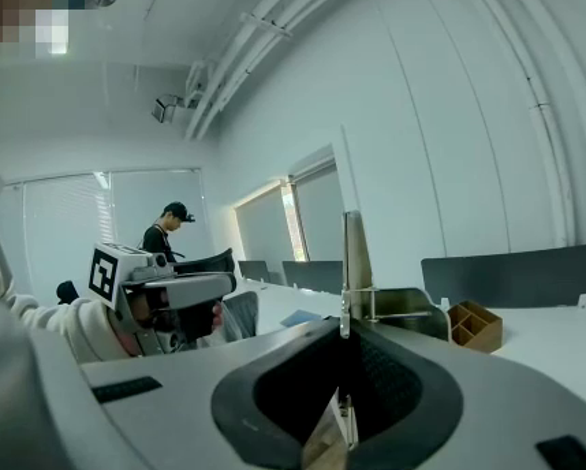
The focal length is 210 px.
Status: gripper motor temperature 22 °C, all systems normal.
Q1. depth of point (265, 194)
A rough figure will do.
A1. 2.2 m

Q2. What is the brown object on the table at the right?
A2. It is a brown desk organizer with several compartments.

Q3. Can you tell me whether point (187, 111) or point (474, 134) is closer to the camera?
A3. Point (474, 134)

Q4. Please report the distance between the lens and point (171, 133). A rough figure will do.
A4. 2.5 m

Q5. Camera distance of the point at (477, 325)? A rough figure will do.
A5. 0.5 m

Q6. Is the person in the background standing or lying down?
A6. Standing

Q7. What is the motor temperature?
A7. 22 °C

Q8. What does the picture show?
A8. A wide-angle view from a gripper in a white office-like room, with desks, dark partitions, a second hand-held device with a square marker, and a person in a dark cap in the background.

